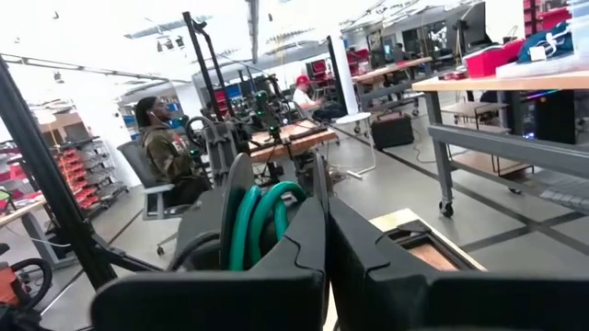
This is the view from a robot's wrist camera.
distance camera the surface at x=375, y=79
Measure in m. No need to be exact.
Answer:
5.24 m
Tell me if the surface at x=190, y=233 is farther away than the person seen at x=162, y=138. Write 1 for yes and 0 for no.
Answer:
0
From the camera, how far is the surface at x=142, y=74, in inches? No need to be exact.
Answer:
211 in
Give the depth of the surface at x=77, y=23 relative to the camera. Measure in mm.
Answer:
4568 mm
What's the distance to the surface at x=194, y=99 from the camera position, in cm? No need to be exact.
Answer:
550 cm
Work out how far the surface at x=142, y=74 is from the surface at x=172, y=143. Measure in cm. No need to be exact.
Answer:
362 cm
